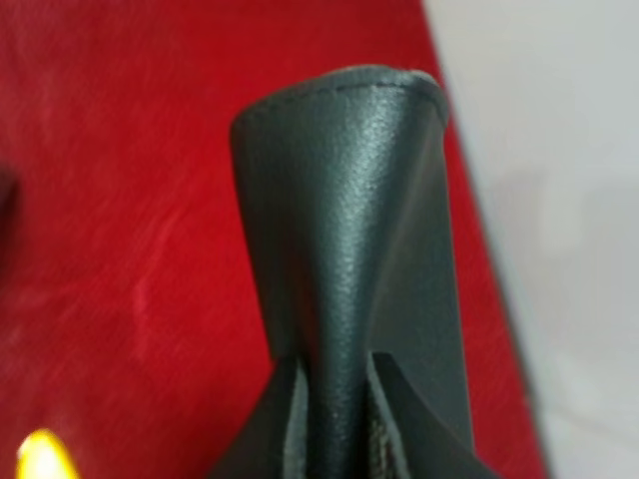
From the viewpoint of this photo, the spot at (126, 96) is 36.7 centimetres away.
The camera sees the spot at (311, 337) at a depth of 10.9 centimetres.
The spot at (539, 398) lies at roughly 50.7 centimetres from the camera.
Checking the spot at (314, 275) against the spot at (226, 155), the farther from the camera turns out to be the spot at (226, 155).
Measured in 3D, the distance from the spot at (126, 96) to the spot at (539, 398) is 39.8 centimetres.
